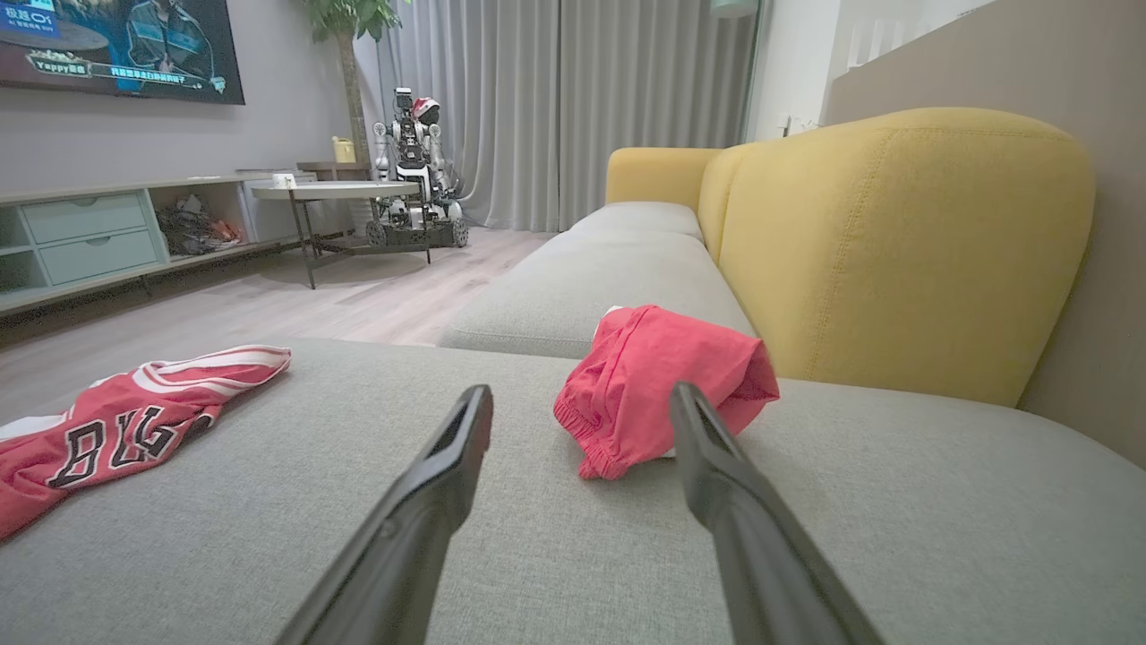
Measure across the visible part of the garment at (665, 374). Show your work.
Physical size ≈ 15.3 cm
Edge pixels: (555, 415), (759, 340)
Apparent size = √((759 - 555)² + (415 - 340)²) = 217 px
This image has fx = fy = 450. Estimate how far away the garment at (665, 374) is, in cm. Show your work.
Depth = focal length × physical size / apparent size = 450 × 15.3 / 217 = 31.7 cm
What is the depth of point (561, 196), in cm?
368.4
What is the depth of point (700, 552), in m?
0.27
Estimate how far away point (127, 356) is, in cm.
139.3
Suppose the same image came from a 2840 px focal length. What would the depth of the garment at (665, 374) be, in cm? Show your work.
Depth = focal length × physical size / apparent size = 2840 × 15.3 / 217 = 200.2 cm
